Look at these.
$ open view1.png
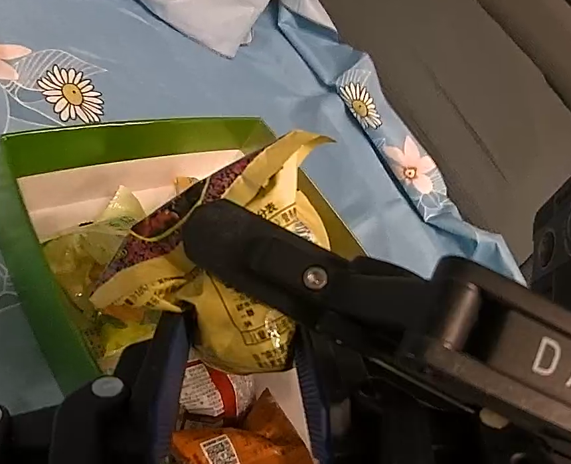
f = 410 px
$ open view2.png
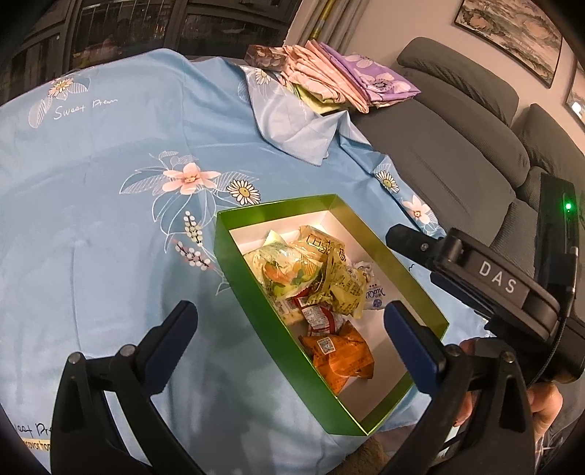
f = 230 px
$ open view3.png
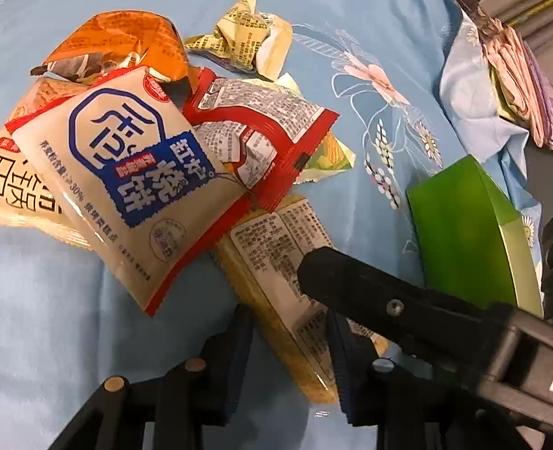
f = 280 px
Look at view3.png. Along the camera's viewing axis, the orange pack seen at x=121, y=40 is 98 millimeters out.
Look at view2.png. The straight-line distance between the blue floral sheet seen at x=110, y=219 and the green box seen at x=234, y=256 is 222 millimeters.
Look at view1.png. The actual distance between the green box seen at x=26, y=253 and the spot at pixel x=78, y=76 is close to 219 millimeters.
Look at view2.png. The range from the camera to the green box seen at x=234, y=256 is 221 millimeters.
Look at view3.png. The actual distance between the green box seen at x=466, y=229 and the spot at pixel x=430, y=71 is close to 450 millimeters.
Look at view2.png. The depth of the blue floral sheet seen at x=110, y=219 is 252 millimeters.
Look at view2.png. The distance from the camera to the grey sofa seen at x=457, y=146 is 538 millimeters.
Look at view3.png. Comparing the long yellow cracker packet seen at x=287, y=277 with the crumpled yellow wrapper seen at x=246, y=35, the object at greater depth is the crumpled yellow wrapper.
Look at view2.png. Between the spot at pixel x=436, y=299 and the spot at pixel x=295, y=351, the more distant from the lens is the spot at pixel x=436, y=299.
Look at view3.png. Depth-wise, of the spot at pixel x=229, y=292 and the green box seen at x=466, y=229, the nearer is the spot at pixel x=229, y=292.
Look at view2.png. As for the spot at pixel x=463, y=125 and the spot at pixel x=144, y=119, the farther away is the spot at pixel x=463, y=125.
